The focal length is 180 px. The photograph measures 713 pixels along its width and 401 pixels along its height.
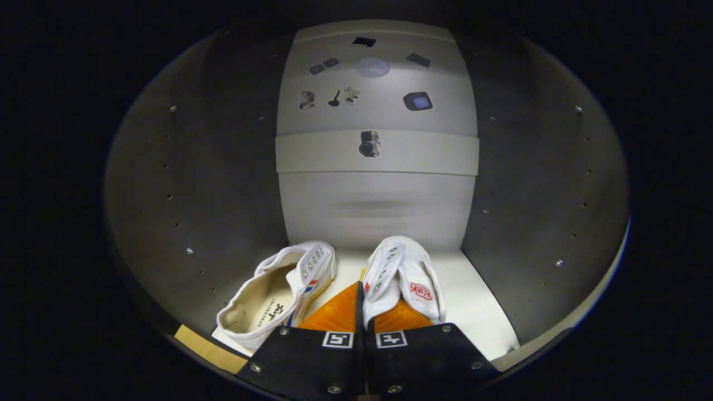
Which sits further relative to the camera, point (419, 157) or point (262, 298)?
point (419, 157)

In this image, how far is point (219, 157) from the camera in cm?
15.4

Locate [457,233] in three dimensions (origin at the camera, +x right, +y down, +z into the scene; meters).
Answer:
(0.170, 0.051, 0.291)

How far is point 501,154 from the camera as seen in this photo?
0.583 feet

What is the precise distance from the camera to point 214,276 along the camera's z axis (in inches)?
5.58

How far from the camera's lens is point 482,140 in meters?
0.220

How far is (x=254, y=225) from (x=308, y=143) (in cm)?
16.6

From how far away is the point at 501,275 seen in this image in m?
0.162

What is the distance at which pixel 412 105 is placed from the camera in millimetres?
233

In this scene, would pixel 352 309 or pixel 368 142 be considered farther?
pixel 368 142

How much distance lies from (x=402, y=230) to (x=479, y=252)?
5.35 inches

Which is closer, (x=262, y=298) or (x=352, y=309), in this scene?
(x=352, y=309)

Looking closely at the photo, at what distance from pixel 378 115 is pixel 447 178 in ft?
0.509

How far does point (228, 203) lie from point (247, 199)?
39 millimetres

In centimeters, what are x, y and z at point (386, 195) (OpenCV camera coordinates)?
(3.9, -2.2, 28.0)

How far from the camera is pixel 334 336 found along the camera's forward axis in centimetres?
6.2

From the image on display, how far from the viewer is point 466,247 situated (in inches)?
10.93

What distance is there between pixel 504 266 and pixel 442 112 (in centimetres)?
26.8

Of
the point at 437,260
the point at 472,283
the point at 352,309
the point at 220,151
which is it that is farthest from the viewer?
the point at 437,260

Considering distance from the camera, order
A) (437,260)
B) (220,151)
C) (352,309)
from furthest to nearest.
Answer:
(437,260)
(220,151)
(352,309)

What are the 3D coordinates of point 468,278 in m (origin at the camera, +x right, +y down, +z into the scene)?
(0.161, 0.122, 0.221)

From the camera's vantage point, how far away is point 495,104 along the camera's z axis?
15.7 cm

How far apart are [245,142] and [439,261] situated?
1.186ft
